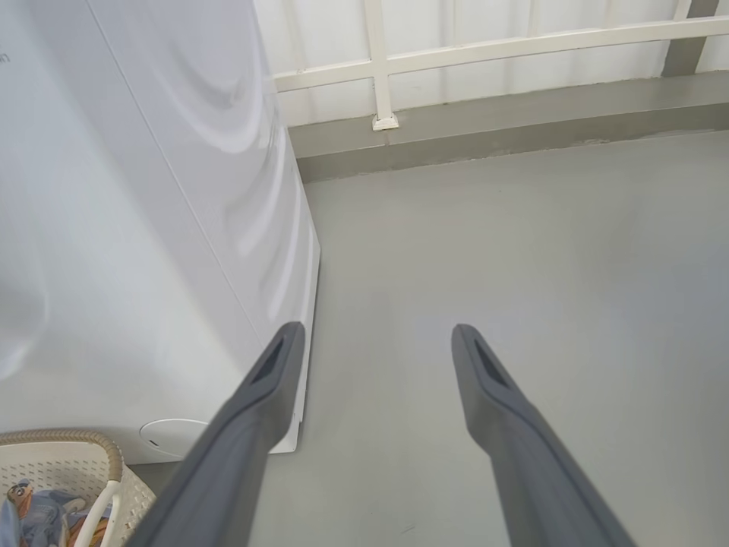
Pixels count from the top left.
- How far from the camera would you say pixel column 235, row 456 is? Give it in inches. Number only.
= 2.5
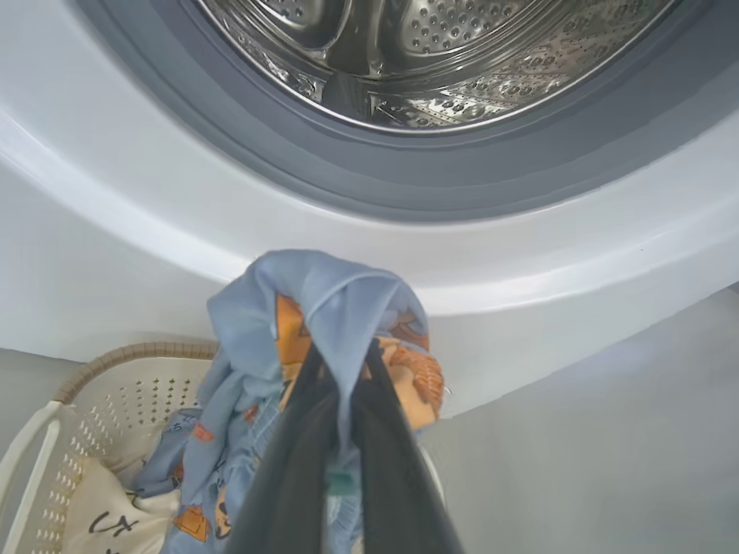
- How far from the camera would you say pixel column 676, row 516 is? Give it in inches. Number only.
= 25.9
